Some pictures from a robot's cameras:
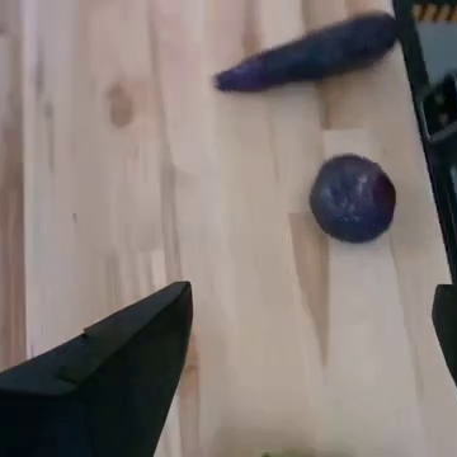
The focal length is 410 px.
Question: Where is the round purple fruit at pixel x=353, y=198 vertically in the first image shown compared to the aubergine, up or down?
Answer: down

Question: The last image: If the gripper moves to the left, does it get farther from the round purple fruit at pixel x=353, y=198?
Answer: yes

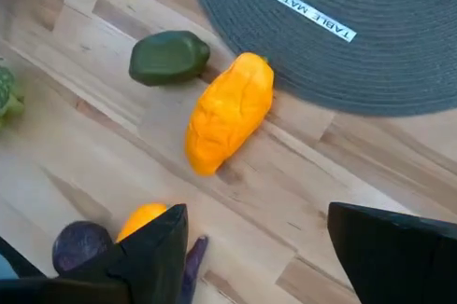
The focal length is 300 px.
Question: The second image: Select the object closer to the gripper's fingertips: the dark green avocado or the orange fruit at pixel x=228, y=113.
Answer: the orange fruit

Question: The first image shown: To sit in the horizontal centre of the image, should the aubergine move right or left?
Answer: left

